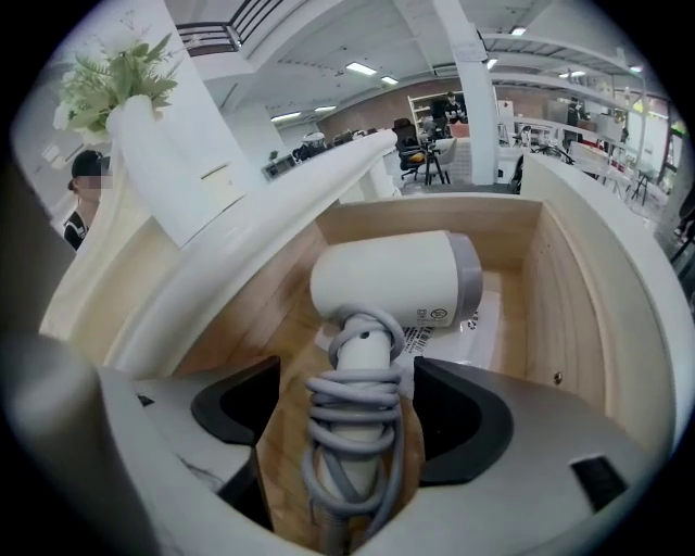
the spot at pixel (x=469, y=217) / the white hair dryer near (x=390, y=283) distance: 10 centimetres
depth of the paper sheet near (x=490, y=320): 11 centimetres
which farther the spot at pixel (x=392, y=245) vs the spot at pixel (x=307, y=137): the spot at pixel (x=307, y=137)
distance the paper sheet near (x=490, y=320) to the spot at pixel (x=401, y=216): 12 centimetres
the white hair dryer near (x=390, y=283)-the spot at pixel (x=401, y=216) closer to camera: the white hair dryer near (x=390, y=283)
